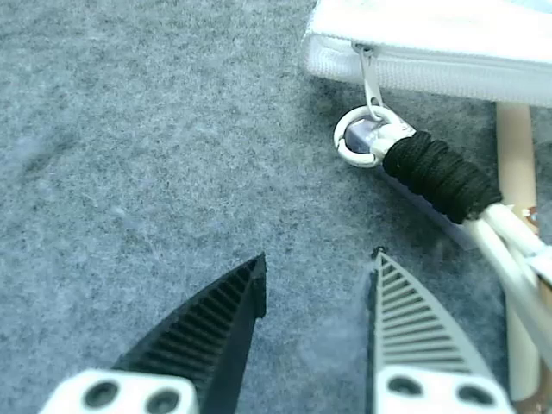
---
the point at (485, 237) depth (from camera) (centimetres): 10.9
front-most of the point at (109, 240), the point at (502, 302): point at (502, 302)
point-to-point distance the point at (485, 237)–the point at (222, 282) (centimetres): 7.5
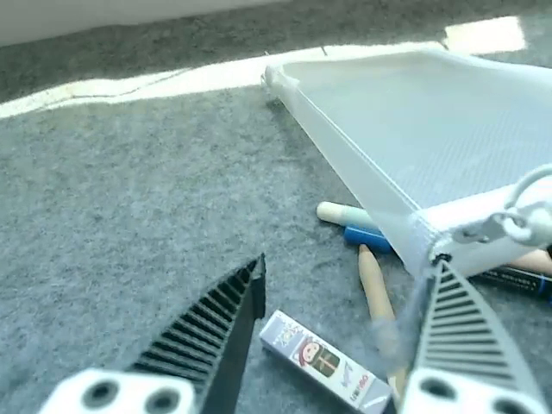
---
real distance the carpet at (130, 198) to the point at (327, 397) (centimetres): 16.9
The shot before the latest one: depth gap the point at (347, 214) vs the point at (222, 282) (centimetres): 3.3
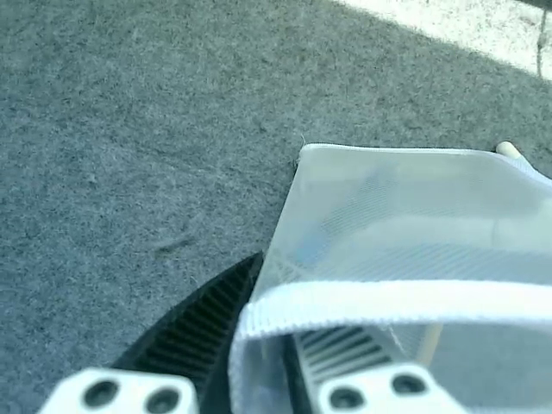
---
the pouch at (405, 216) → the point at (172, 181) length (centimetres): 16.2
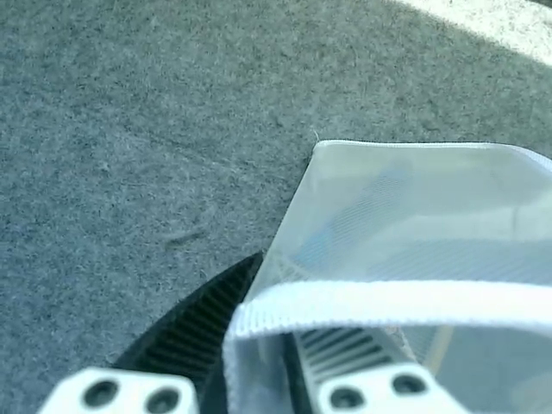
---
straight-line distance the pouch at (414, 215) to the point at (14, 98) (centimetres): 29.3
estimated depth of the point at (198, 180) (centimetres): 27.7
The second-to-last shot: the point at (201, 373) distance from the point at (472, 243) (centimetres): 21.3
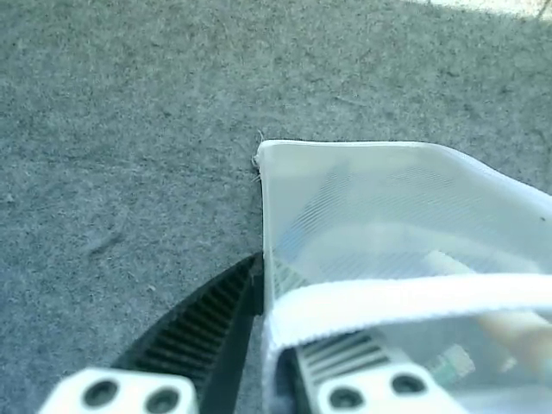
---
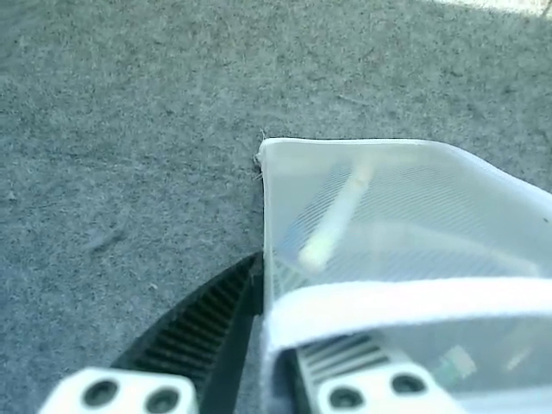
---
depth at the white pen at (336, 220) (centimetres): 25.3
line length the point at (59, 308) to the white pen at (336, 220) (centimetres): 20.3
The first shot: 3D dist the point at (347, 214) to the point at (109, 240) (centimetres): 9.5
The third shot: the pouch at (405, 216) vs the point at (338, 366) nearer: point at (338, 366)
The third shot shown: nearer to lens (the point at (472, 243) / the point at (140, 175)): point at (472, 243)
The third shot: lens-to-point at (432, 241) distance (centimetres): 24.4
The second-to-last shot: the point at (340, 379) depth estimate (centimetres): 7.5
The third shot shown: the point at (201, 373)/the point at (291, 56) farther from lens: point at (291, 56)
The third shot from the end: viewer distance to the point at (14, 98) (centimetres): 28.1
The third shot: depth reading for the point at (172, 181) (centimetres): 28.1
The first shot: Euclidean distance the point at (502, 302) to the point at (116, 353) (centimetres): 14.1
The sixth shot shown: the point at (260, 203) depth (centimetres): 27.8
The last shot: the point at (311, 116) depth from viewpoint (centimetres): 28.2
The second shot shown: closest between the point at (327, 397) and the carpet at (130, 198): point at (327, 397)
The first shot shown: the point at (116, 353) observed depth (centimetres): 14.8
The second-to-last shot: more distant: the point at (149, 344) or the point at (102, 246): point at (102, 246)
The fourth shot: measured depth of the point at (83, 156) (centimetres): 27.8
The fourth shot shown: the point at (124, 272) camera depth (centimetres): 27.2
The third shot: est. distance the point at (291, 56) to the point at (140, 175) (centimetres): 14.0
